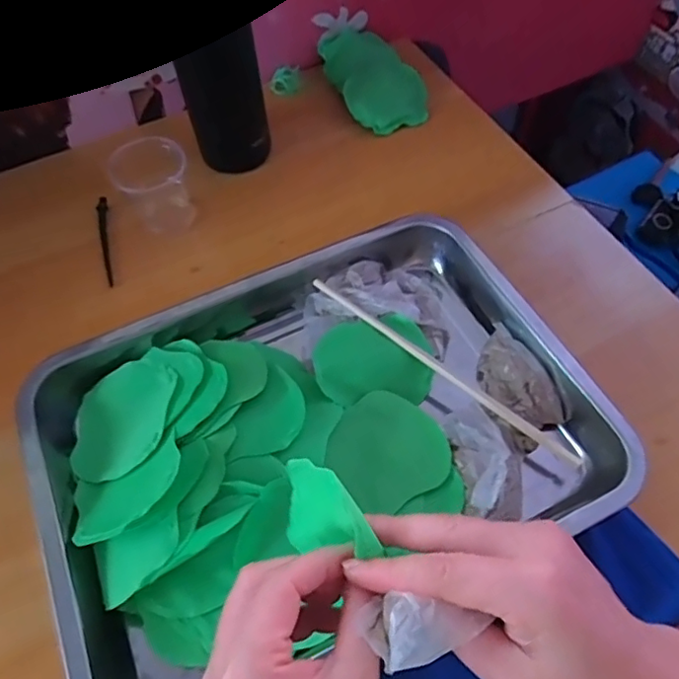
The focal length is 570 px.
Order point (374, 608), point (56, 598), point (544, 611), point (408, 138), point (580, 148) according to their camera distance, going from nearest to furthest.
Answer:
1. point (544, 611)
2. point (374, 608)
3. point (56, 598)
4. point (408, 138)
5. point (580, 148)

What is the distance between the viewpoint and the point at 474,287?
45.8cm

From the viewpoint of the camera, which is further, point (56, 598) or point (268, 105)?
point (268, 105)

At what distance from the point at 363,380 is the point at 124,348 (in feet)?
0.600

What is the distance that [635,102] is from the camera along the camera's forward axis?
3.463 ft

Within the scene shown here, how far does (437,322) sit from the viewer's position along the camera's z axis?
449mm

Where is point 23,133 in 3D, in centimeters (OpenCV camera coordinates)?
(-32.6, -21.2, 58.9)

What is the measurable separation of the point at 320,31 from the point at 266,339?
1.381 feet

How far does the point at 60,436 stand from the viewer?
1.326 ft

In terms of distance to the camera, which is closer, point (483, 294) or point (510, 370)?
point (510, 370)

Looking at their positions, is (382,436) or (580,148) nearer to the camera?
(382,436)

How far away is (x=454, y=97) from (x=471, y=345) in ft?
1.119

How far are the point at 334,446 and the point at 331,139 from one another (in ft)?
1.215

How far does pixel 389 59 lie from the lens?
2.123ft

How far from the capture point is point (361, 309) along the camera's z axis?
0.442 m

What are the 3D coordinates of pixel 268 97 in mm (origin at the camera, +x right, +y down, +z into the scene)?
(-82, -282, 666)

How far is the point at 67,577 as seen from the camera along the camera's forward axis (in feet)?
1.075

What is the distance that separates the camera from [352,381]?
15.93 inches

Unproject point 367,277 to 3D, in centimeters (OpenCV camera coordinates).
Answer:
(2.3, -5.0, 46.1)

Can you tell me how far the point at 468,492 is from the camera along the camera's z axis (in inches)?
14.50

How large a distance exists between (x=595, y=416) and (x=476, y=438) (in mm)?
78

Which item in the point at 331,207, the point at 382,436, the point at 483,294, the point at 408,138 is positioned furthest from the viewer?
the point at 408,138

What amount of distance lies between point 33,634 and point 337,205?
0.410 m
